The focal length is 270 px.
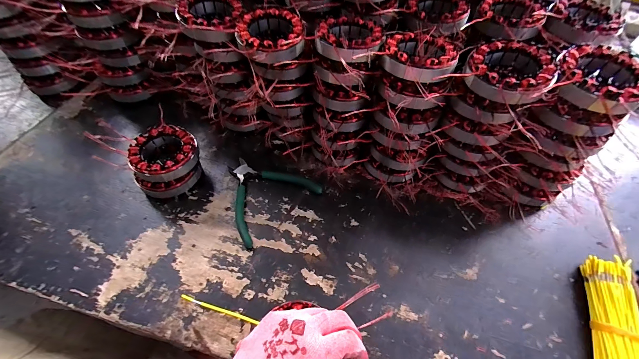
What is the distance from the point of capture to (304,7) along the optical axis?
38.1 cm

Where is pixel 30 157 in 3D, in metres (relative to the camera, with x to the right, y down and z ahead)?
(-0.467, -0.036, 0.436)

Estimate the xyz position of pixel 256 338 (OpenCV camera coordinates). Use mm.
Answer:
(-56, 140, 238)

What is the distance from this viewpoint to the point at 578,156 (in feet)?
1.020

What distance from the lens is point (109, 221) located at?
37.0cm

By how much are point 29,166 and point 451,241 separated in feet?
2.134

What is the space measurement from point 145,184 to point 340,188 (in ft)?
0.916

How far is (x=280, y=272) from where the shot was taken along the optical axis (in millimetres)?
339

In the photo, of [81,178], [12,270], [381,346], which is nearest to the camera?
[381,346]

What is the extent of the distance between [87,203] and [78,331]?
19.3 centimetres

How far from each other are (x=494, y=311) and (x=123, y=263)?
0.457m

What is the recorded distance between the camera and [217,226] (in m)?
0.374

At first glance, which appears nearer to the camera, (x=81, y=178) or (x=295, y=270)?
(x=295, y=270)

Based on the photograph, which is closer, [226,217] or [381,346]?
[381,346]

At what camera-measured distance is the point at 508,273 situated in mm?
345

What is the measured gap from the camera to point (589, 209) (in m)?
0.400

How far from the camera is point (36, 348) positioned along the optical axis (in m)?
0.352

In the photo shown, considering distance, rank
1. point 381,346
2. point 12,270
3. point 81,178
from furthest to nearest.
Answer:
point 81,178, point 12,270, point 381,346

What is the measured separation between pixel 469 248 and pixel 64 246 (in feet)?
1.752

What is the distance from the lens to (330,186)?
422 mm

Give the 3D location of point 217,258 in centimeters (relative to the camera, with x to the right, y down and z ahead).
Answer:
(-13.2, 10.2, 34.7)

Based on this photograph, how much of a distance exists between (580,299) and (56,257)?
2.136 ft

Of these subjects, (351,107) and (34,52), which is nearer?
(351,107)
